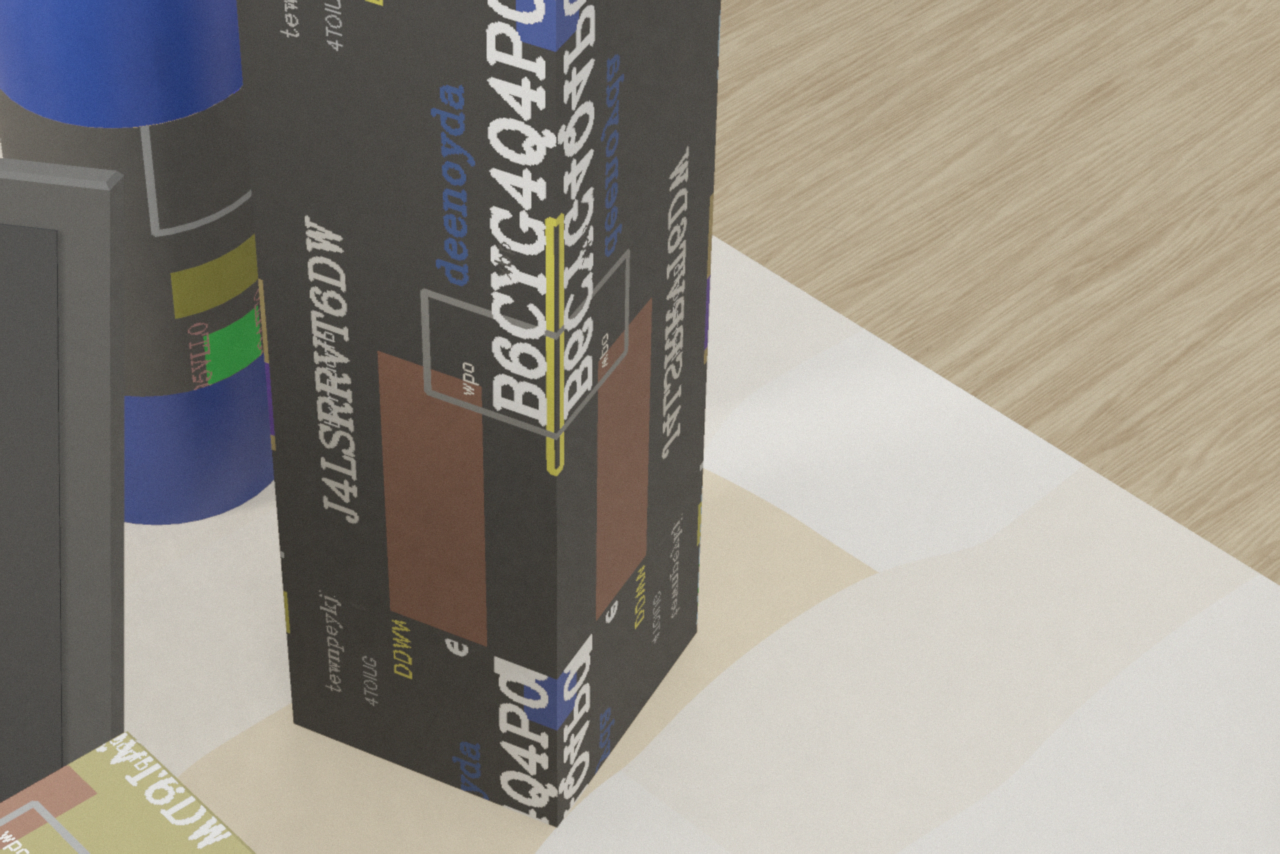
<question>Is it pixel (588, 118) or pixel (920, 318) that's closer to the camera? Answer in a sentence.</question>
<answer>I'd say pixel (588, 118).</answer>
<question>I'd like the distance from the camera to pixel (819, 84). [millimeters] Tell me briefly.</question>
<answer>2356 mm from the camera.</answer>
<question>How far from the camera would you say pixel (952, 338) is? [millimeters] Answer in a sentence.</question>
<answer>The camera is 2131 mm from pixel (952, 338).</answer>
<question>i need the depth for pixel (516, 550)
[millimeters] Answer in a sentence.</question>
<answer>That's 637 mm.</answer>
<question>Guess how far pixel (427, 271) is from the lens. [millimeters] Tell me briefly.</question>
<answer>About 602 mm.</answer>
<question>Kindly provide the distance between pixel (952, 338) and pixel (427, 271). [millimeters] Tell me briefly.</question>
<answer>About 1549 mm apart.</answer>
